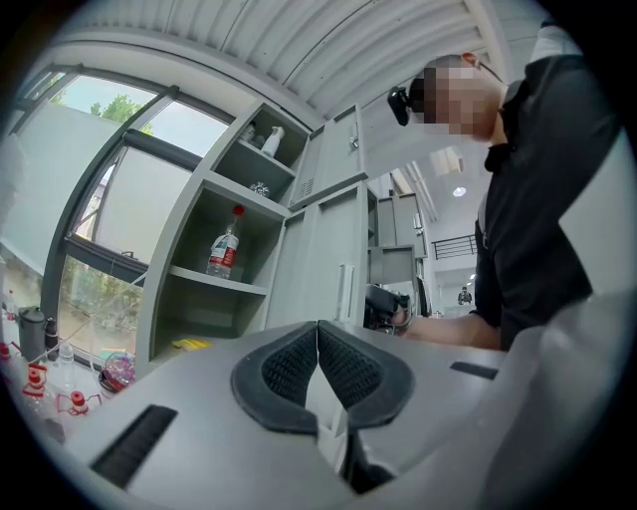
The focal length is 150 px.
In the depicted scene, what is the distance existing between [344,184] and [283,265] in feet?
0.83

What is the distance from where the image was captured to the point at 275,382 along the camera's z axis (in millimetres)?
62

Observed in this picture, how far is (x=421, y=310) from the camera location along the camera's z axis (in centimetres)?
199.6

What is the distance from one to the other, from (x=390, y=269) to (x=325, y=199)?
341 mm

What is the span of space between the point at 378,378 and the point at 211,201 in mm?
572

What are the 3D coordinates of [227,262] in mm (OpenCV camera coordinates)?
(-248, 28, 376)

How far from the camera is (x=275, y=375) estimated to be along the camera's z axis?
0.06 meters

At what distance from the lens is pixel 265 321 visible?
35.2 centimetres

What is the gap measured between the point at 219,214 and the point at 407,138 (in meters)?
1.86

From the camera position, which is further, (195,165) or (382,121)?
(382,121)

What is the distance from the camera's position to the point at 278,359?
0.07 metres

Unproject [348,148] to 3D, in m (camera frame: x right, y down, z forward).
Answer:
(0.086, -0.291, 0.370)

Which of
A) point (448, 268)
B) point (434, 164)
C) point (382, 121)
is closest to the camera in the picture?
point (382, 121)

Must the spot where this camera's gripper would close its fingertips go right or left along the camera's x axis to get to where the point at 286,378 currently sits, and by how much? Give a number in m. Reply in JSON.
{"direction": "left", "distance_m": 0.026}

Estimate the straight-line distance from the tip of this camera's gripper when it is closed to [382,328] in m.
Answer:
0.20

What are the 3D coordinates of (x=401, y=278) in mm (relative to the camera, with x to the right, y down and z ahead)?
(287, 90, 476)

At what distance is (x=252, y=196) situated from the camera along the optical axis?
1.221ft

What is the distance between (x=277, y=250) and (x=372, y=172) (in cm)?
176.4

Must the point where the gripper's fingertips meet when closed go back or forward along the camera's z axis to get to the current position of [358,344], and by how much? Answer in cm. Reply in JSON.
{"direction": "back", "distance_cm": 3.5}

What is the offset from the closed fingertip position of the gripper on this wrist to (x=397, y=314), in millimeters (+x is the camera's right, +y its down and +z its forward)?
(134, 57, 130)

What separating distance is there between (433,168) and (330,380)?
564.1 centimetres

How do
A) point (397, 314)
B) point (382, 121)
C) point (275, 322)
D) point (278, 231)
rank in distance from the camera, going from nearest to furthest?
1. point (397, 314)
2. point (275, 322)
3. point (278, 231)
4. point (382, 121)

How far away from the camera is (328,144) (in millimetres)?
437

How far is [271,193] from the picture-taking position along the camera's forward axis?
64.9cm

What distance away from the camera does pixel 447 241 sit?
4950 millimetres

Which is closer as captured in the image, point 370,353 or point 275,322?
point 370,353

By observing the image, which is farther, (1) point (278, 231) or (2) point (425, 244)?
(2) point (425, 244)
